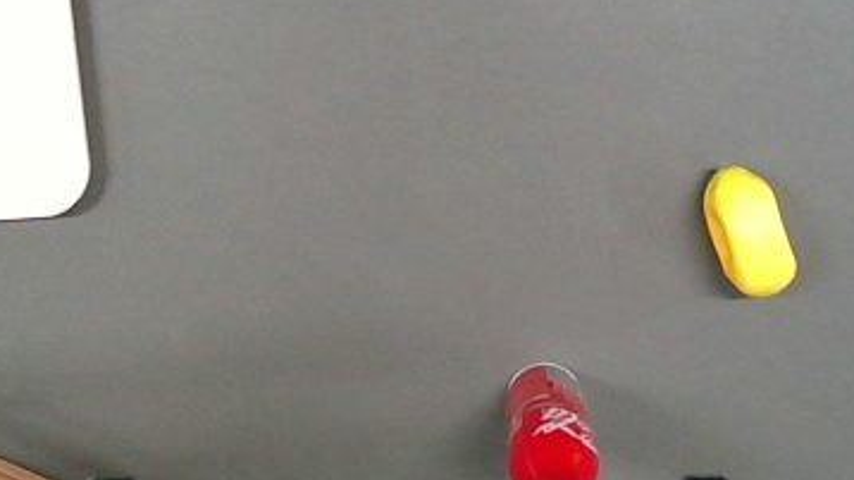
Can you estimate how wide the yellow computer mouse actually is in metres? 0.042m
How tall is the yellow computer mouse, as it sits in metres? 0.044m
